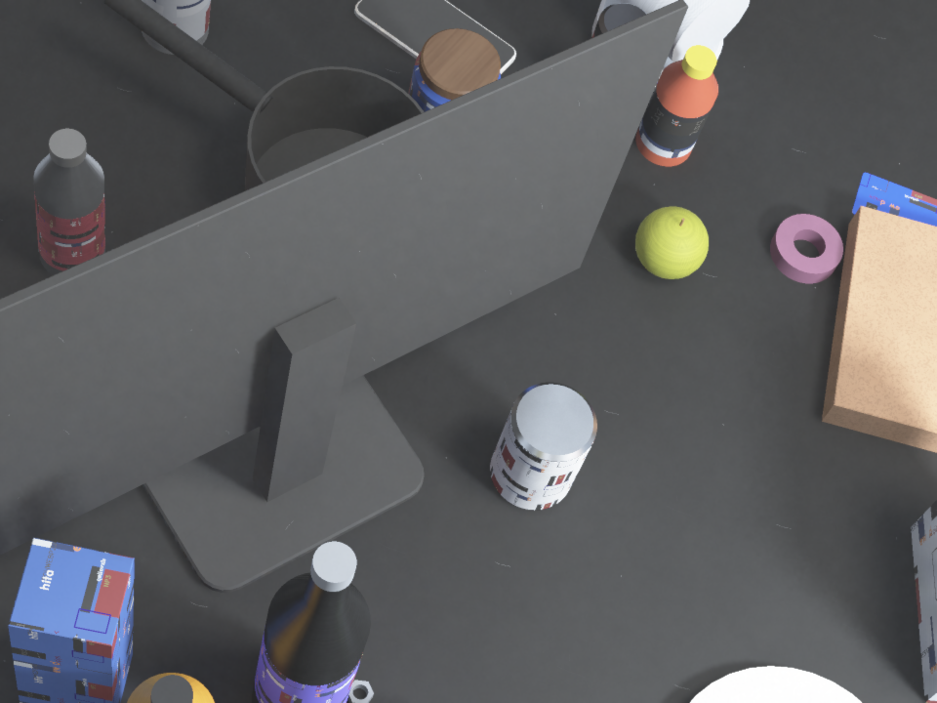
(1) the depth at the box seen at (72,625)?
A. 4 ft
B. 3 ft
C. 2 ft
Solution: A. 4 ft
(2) Find out if pixel (791,215) is farther than 3 ft from the camera
A. No
B. Yes
Solution: B. Yes
(3) The monitor seen at (289,309) is how far from the camera?
A. 5 ft
B. 1 ft
C. 2 ft
Solution: A. 5 ft
